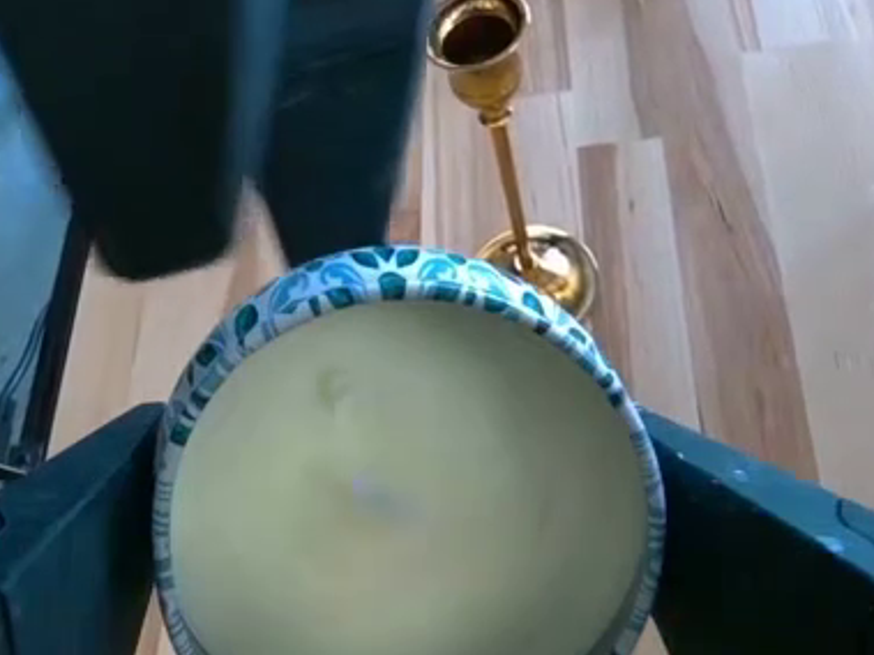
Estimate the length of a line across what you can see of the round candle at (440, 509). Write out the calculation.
True span ≈ 5.5 cm
Endpoints: (173, 513), (643, 506)
Span in the image = √((643 − 173)² + (513 − 506)²) = 470 px
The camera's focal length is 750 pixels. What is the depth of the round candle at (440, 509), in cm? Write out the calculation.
Depth = focal length × true span / span in the image = 750 × 5.5 / 470 = 8.8 cm
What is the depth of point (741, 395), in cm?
34.1
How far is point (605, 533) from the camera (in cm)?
8.9
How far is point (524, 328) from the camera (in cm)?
8.6
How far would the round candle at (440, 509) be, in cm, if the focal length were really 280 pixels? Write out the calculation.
Depth = focal length × true span / span in the image = 280 × 5.5 / 470 = 3.3 cm
